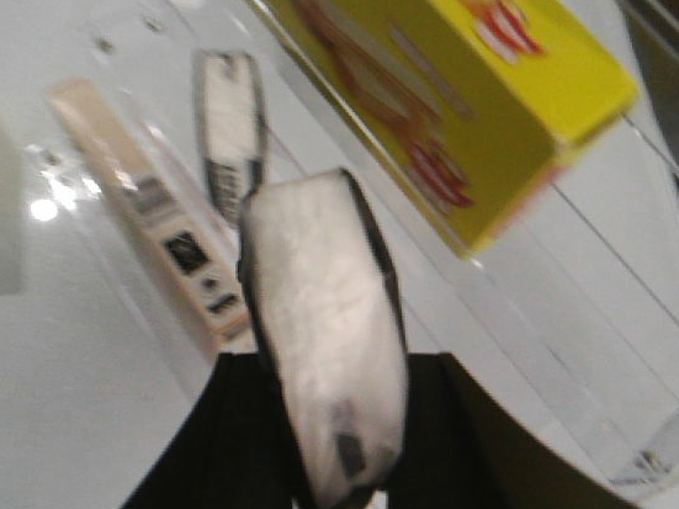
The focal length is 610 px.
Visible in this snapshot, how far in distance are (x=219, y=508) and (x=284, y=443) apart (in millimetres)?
15

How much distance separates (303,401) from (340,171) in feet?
0.13

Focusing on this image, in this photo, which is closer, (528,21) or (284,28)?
(528,21)

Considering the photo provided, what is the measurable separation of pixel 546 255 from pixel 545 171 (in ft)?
0.87

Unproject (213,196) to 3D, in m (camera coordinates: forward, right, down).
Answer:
(0.274, -0.057, -0.026)

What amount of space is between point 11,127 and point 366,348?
1.273ft

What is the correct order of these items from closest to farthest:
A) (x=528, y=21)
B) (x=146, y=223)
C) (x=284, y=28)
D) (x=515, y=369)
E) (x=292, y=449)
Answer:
1. (x=292, y=449)
2. (x=528, y=21)
3. (x=284, y=28)
4. (x=146, y=223)
5. (x=515, y=369)

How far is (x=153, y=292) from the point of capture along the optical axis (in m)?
0.37

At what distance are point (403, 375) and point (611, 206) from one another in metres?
0.42

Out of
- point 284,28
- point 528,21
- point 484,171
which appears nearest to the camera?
point 528,21

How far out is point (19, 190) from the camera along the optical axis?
38.0 cm

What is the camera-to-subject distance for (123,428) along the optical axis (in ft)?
1.12

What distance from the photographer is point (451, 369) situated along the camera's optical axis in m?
0.11

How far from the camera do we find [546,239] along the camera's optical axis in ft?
1.46

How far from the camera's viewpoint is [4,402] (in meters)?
0.34

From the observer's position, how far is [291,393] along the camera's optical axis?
0.09 m

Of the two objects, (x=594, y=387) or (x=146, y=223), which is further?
(x=594, y=387)

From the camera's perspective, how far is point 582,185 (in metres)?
0.47

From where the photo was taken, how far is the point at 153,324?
0.37 m

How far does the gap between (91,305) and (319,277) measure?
310 millimetres

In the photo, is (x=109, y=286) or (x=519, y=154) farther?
(x=109, y=286)

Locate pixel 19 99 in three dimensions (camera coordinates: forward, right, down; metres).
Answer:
(0.403, -0.215, -0.104)

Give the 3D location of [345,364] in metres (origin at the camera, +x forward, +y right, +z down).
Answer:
(0.089, 0.001, 0.016)
